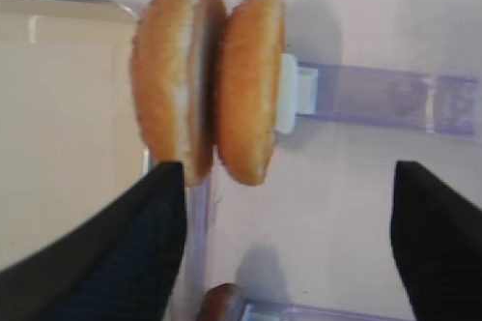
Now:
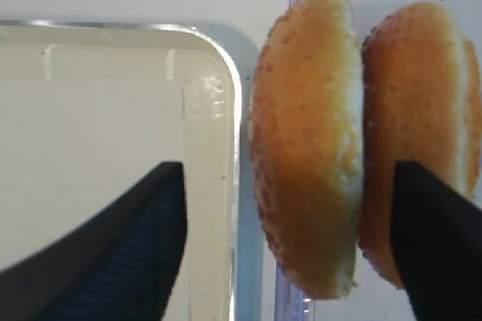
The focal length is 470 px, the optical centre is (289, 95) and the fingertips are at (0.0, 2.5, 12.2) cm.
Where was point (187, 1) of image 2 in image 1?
out of view
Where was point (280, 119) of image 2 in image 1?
[141, 53]
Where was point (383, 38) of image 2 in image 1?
[233, 11]
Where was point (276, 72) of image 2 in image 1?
[143, 23]
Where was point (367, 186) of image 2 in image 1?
[212, 106]
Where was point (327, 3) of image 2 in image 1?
out of view
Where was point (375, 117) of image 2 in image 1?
[218, 62]
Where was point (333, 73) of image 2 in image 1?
[172, 23]
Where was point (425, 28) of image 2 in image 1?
[256, 4]
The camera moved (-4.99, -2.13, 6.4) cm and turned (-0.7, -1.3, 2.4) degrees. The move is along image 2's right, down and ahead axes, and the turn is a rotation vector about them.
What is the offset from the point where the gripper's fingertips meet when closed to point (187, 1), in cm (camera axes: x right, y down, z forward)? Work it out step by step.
Same point in image 1: out of view, so can't triangulate
Depth ≈ 22.2 cm
Right of the camera = (x − centre x) × depth ÷ focal length = (187 − 289) × 22.2 ÷ 470 = -4.8 cm
Down from the camera = (y − centre y) × depth ÷ focal length = (1 − 95) × 22.2 ÷ 470 = -4.4 cm
Offset = (right, down, depth) − fingertips = (-4.8, -4.4, 22.2) − (0.0, 2.5, 12.2) = (-4.8, -6.9, 10.0) cm
Between the fingers? no
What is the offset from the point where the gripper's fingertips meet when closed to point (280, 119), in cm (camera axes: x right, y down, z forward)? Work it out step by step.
Same point in image 1: (141, 53)
Lens distortion: small
Corrected for the turn = (141, 53) rotated by (0.7, 1.3, -2.4) degrees = (151, 53)
Parallax in x = 151 − 280 = -129 px
Pixels from centre = 151 − 289 = -138 px
Depth = (focal length × move right − pixels from centre × move ahead) ÷ parallax = (470 × (-4.99) − (-138) × 6.4) ÷ (-129) = (-2345.3 − (-883.2)) ÷ (-129) = -1462.1 ÷ (-129) = 11.3 cm
Right of the camera = (x − centre x) × depth ÷ focal length = (280 − 289) × 11.3 ÷ 470 = -0.2 cm
Down from the camera = (y − centre y) × depth ÷ focal length = (119 − 95) × 11.3 ÷ 470 = 0.6 cm
Offset = (right, down, depth) − fingertips = (-0.2, 0.6, 11.3) − (0.0, 2.5, 12.2) = (-0.2, -1.9, -0.9) cm
Between the fingers? no
